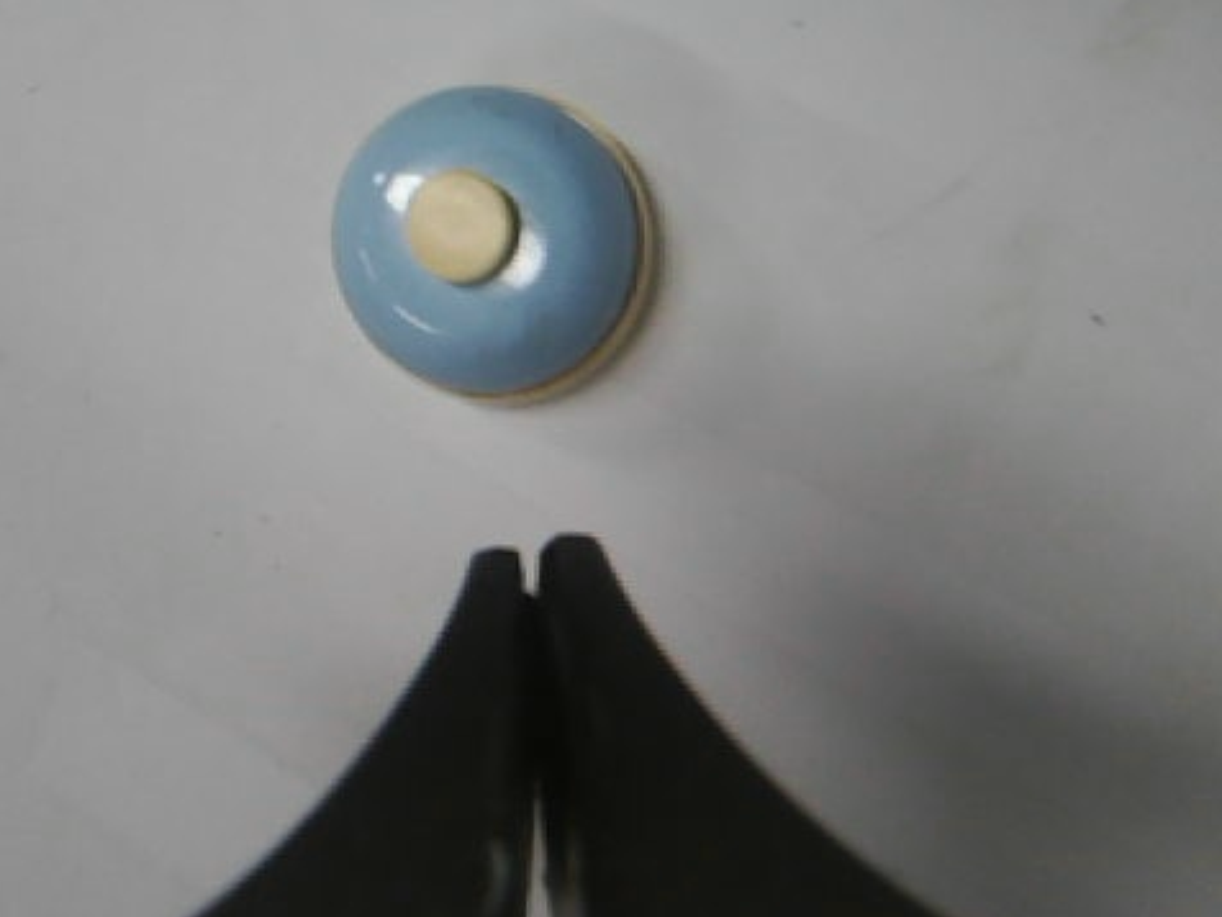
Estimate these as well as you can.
Query: open gripper how much for the bell at pixel x=489, y=247?
(1) 6.5 cm
(2) 1.3 cm
(3) 2.9 cm
Result: 1
